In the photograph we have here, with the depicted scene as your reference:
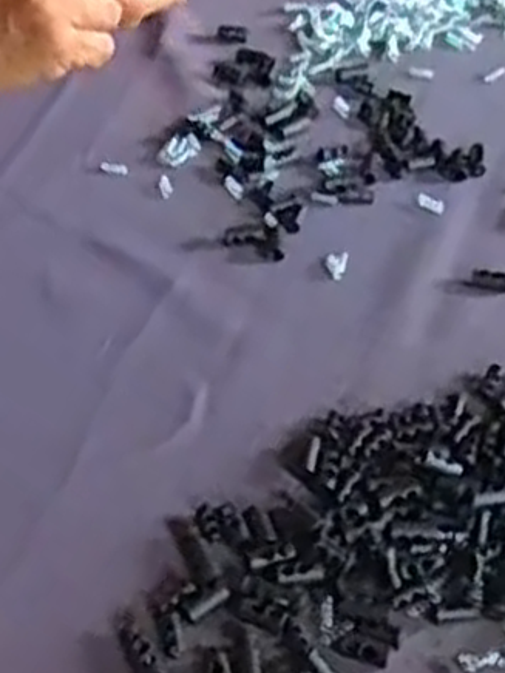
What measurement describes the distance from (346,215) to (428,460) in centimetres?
16.7

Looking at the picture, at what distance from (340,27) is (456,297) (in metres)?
0.24

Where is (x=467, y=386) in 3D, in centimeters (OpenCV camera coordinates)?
(9.2, 2.2, 49.6)

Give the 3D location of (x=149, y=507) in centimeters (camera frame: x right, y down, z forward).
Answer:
(-4.1, 6.8, 44.9)

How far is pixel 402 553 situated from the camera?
0.43 metres

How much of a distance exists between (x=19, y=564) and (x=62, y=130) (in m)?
0.29

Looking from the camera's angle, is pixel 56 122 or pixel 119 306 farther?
pixel 56 122

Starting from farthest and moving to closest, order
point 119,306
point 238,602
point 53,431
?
point 119,306, point 53,431, point 238,602

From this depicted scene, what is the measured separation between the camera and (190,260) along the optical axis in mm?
564

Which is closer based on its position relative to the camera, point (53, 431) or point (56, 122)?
point (53, 431)

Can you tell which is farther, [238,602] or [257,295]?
[257,295]

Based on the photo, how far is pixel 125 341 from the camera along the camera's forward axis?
20.48 inches

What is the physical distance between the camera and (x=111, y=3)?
607 mm

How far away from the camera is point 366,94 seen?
654 mm

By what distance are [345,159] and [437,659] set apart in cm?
29.7

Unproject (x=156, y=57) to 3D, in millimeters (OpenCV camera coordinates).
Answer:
(-57, -163, 685)

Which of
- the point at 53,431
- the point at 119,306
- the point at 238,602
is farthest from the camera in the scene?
the point at 119,306

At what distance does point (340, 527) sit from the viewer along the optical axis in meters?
0.44

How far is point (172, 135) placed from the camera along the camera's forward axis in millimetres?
633

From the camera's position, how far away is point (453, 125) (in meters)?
0.63

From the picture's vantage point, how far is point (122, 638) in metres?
0.41

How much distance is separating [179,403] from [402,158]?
20.5 centimetres

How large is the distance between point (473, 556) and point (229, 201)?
24.3 centimetres
